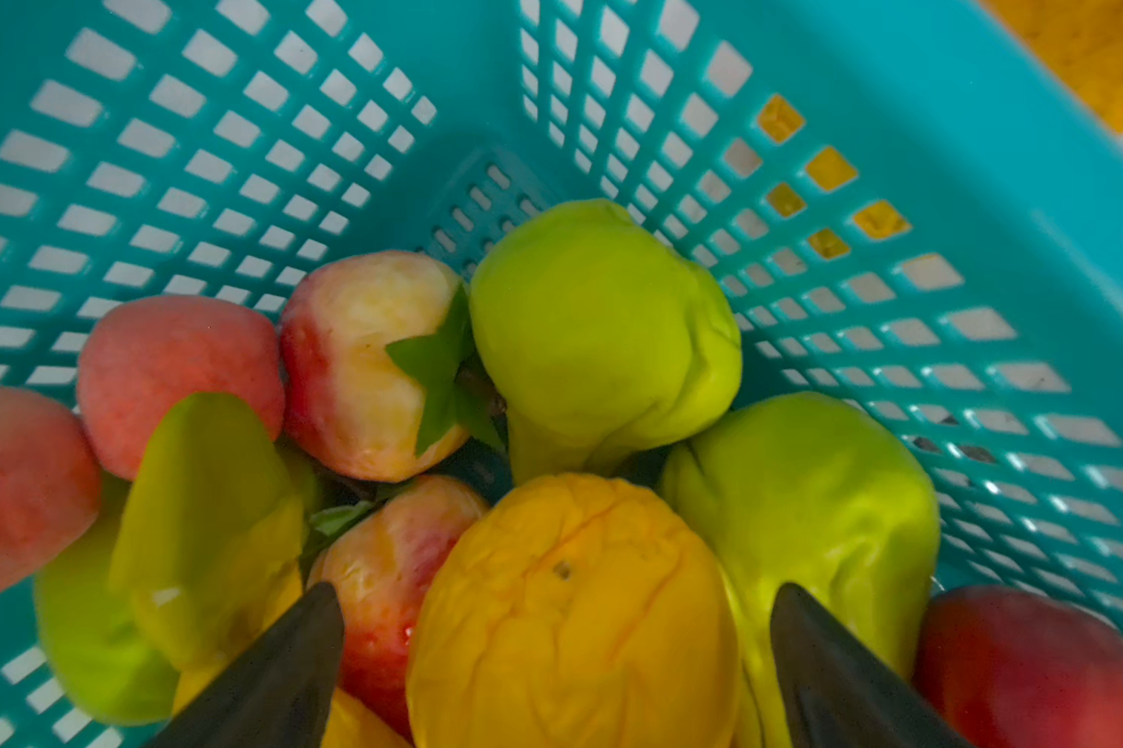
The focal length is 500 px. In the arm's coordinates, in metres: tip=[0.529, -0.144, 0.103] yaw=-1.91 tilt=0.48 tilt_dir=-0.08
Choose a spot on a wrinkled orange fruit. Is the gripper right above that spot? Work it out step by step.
Wrinkled orange fruit: at (570, 676)
Spot straight below the gripper: (556, 618)
Gap right in the picture: about 0.004 m
Gap up in the picture: about -0.002 m
Picture right, in the arm's axes = (cos(yaw), sin(yaw)) = (cos(-1.91), sin(-1.91)) = (-0.333, -0.943)
Picture up, in the arm's axes = (-sin(yaw), cos(yaw)) = (0.943, -0.333)
Move = gap right * picture right + gap up * picture up = 0.004 * (-0.333, -0.943) + (-0.002) * (0.943, -0.333) = (-0.003, -0.003) m
Goal = tip + move = (0.529, -0.144) + (-0.003, -0.003) = (0.526, -0.147) m
Length of the move = sqrt((-0.003)^2 + (-0.003)^2) = 0.004 m
Lined up (within 0.02 m)? 0.004 < 0.02, so yes
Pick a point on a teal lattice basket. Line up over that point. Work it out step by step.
Teal lattice basket: at (195, 92)
Spot straight below the gripper: (556, 618)
Gap right in the picture: about -0.074 m
Gap up in the picture: about 0.097 m
Picture right, in the arm's axes = (cos(yaw), sin(yaw)) = (cos(-1.91), sin(-1.91)) = (-0.333, -0.943)
Picture up, in the arm's axes = (-sin(yaw), cos(yaw)) = (0.943, -0.333)
Move = gap right * picture right + gap up * picture up = -0.074 * (-0.333, -0.943) + 0.097 * (0.943, -0.333) = (0.116, 0.037) m
Goal = tip + move = (0.529, -0.144) + (0.116, 0.037) = (0.645, -0.107) m
Length of the move = sqrt(0.116^2 + 0.037^2) = 0.122 m
Lined up before moving (within 0.02 m)? 0.122 >= 0.02, so no
